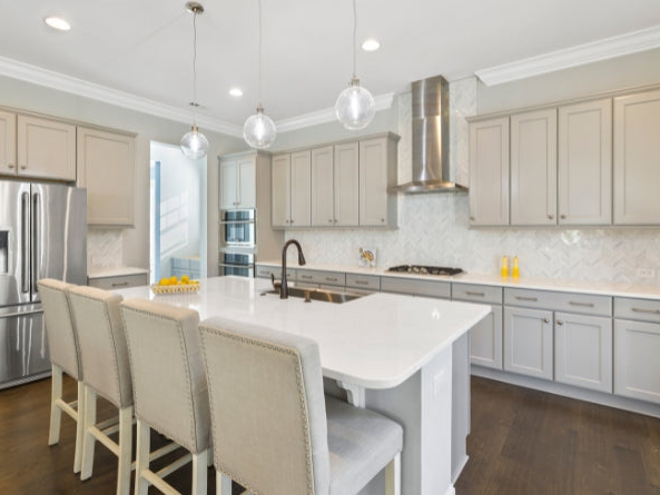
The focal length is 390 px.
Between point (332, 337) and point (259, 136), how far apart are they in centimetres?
151

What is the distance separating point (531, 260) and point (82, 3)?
13.6 ft

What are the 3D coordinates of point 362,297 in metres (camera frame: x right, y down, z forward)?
(0.20, 0.31, 2.38)

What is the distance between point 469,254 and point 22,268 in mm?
4078

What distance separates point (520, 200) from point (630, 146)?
85 centimetres

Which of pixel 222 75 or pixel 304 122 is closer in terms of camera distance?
pixel 222 75

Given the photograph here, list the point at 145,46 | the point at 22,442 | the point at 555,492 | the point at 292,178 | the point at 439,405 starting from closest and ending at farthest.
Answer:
the point at 439,405
the point at 555,492
the point at 22,442
the point at 145,46
the point at 292,178

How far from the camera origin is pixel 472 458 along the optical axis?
2.24 m

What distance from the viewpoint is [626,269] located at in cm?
322

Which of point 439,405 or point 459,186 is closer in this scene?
point 439,405

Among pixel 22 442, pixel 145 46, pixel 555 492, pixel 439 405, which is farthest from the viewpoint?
pixel 145 46

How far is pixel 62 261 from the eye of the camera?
3455 mm

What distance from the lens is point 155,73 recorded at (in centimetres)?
382

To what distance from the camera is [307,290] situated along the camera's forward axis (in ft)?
8.11

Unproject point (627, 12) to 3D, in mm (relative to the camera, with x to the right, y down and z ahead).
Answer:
(2110, -1668, 2747)

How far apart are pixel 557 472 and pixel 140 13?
155 inches

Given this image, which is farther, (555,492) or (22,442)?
(22,442)

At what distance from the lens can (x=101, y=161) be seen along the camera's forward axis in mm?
3972

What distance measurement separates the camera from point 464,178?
3.98 m

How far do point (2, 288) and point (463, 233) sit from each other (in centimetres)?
417

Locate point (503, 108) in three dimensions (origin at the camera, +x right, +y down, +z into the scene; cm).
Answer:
(167, -134, 373)

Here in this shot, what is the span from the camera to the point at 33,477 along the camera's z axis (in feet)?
6.79

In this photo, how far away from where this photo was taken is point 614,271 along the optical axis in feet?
10.7
